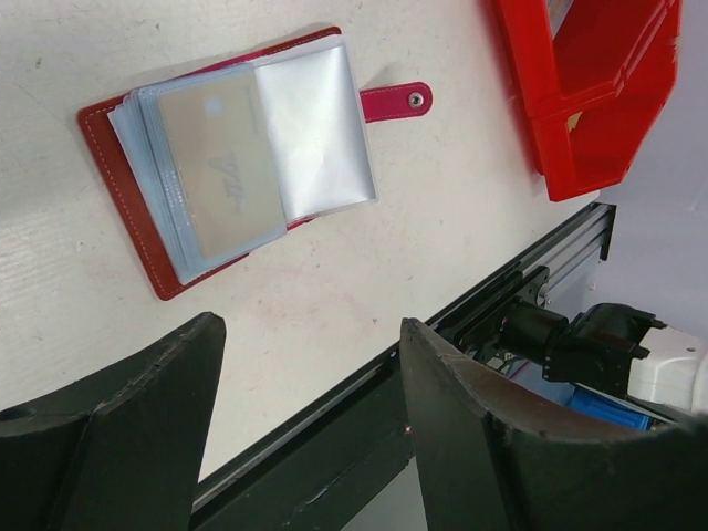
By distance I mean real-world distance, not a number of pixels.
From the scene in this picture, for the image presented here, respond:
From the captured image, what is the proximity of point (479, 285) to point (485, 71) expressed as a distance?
217 mm

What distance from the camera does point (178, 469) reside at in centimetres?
10.4

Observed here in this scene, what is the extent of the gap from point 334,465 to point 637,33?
45.3 cm

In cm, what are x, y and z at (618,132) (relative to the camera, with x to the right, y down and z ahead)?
(28.0, -14.1, 52.2)

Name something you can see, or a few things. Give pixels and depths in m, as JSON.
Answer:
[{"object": "black rail", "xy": [478, 311], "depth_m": 0.537}, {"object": "pale card", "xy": [219, 165], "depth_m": 0.241}]

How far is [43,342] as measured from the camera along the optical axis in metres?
0.217

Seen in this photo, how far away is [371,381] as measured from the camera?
0.428 meters

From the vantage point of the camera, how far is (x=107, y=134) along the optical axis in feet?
0.688

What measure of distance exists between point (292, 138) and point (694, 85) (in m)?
0.589

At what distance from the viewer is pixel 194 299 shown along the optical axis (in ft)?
0.886

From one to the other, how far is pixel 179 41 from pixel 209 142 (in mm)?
48

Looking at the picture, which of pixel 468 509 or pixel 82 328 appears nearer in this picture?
pixel 468 509

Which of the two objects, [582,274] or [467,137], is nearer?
[467,137]

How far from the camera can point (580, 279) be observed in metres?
0.748

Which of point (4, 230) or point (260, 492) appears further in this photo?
point (260, 492)

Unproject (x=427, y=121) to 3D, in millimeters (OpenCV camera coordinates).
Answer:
(56, -111, 375)

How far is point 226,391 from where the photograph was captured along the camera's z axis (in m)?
0.307

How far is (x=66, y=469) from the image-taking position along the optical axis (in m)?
0.060
